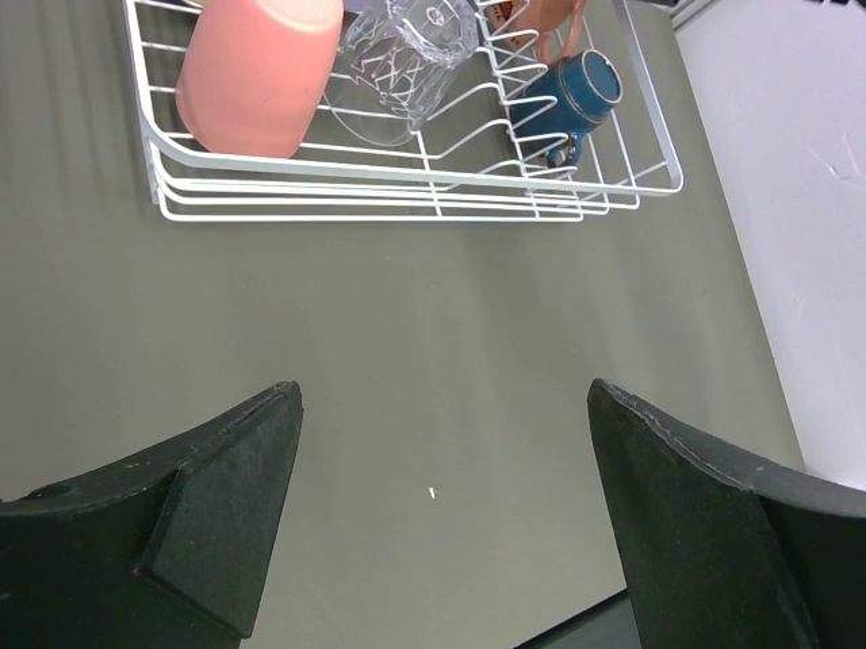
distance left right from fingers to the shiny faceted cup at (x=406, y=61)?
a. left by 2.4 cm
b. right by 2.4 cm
a.
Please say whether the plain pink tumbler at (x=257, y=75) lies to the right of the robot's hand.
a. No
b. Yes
a.
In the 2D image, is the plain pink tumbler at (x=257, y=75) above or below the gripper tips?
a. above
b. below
a.
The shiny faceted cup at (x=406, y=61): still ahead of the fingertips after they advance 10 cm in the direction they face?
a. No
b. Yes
b.
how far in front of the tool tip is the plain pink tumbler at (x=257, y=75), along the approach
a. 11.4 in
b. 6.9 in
b.
